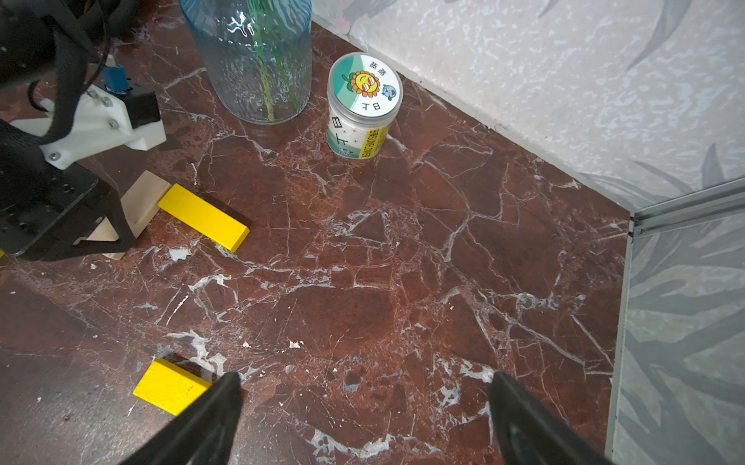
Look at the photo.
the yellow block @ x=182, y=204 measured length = 9.5 centimetres
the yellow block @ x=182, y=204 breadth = 2.9 centimetres
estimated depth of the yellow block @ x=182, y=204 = 28.6 centimetres
